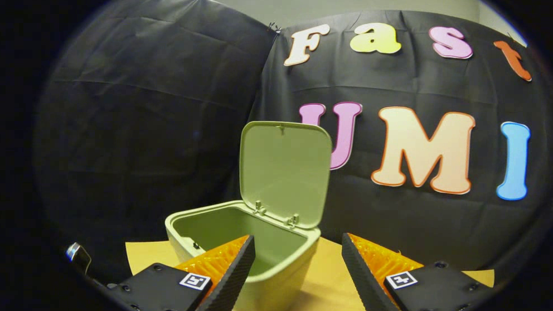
**Question:** Of the spot at 416,126 and the spot at 307,186, which lies nearer to the camera?
**Answer:** the spot at 307,186

**Question:** What is the depth value of the spot at 299,129?
**Answer:** about 28 cm

**Question:** Please report the distance between the lens and the spot at 435,83.
**Answer:** about 39 cm

**Question:** What distance is there between the spot at 307,186 and the spot at 221,94?
**Answer:** about 81 cm

**Question:** What distance separates the spot at 221,94 from the camera?
**Answer:** about 87 cm

**Question:** Please report the distance between the lens and the spot at 336,229.
**Answer:** about 61 cm

**Question:** How far does the spot at 193,253 lie from the point of view of this shot?
**Answer:** about 17 cm

